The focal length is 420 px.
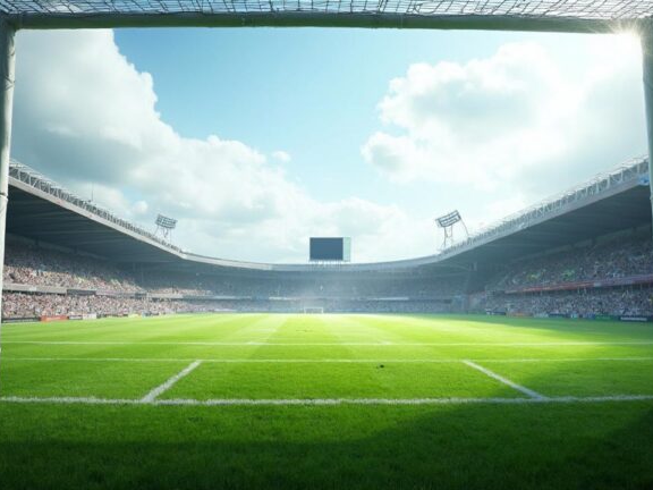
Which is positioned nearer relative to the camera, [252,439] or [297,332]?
[252,439]

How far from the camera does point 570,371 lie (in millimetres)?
8345

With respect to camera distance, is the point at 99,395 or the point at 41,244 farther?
the point at 41,244

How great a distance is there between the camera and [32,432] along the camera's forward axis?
14.4ft

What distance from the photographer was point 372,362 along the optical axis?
374 inches

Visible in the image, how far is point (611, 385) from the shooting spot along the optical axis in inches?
273

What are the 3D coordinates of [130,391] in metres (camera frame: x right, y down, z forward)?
(-2.99, 2.24, 6.36)

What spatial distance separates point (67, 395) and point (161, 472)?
11.8 feet

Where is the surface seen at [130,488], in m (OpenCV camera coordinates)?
(-1.49, 1.85, 3.17)

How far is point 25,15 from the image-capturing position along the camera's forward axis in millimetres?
6093

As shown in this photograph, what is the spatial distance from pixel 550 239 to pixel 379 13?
48.4 meters

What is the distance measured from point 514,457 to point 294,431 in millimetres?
2155

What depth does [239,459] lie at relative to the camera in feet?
12.1

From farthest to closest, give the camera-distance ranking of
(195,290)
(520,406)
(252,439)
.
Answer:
(195,290)
(520,406)
(252,439)

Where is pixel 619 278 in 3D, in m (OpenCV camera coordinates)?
(24.79, 2.84, 35.62)

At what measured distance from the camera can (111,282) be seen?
185 ft

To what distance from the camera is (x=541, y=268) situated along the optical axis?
168ft

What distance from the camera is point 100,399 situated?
5.83m

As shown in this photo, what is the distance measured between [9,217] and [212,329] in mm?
28054

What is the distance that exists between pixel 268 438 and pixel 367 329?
58.9ft

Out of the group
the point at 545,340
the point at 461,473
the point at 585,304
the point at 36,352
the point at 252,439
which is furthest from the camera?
the point at 585,304

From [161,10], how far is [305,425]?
5908 millimetres
